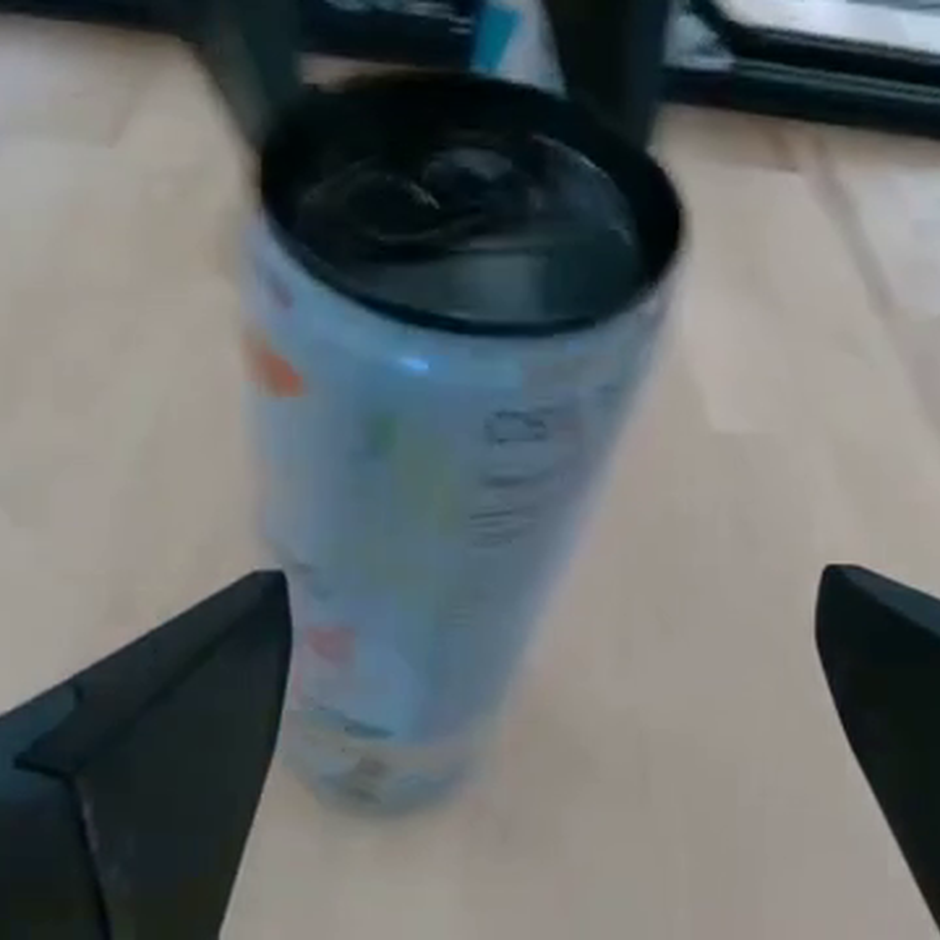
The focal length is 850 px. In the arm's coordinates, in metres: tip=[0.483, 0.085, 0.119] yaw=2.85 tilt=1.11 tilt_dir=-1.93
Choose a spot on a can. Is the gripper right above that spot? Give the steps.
Can: pixel (445, 445)
Where the gripper would land: (448, 891)
Error right in the picture ~ -0.014 m
Error up in the picture ~ 0.019 m
Picture right, in the arm's axes = (cos(yaw), sin(yaw)) = (cos(2.85), sin(2.85)) = (-0.958, 0.287)
Picture up, in the arm's axes = (-sin(yaw), cos(yaw)) = (-0.287, -0.958)
Move = error right * picture right + error up * picture up = -0.014 * (-0.958, 0.287) + 0.019 * (-0.287, -0.958) = (0.008, -0.022) m
New position = tip + move = (0.483, 0.085) + (0.008, -0.022) = (0.491, 0.063) m
Distance to move = sqrt(0.008**2 + (-0.022)**2) = 0.023 m
Lined up (within 0.02 m)? 0.023 >= 0.02, so no
